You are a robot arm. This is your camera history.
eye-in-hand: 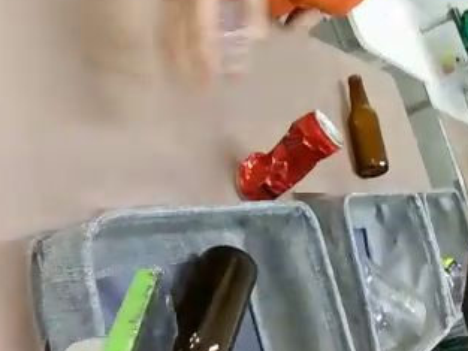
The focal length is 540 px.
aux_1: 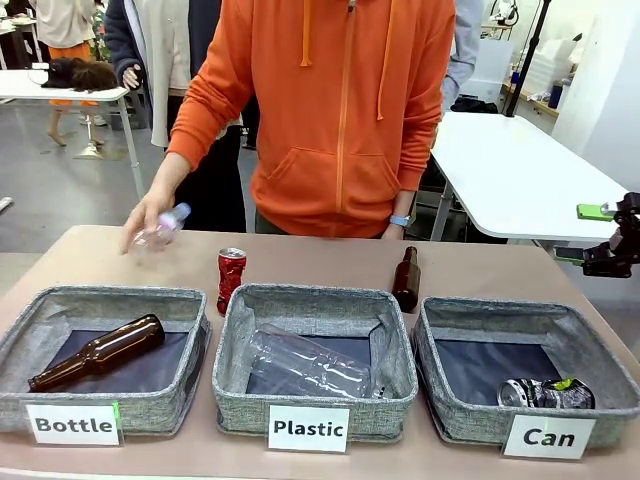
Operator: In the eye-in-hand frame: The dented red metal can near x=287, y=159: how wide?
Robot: 4.7 cm.
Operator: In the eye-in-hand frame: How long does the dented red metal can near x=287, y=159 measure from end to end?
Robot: 12.8 cm.
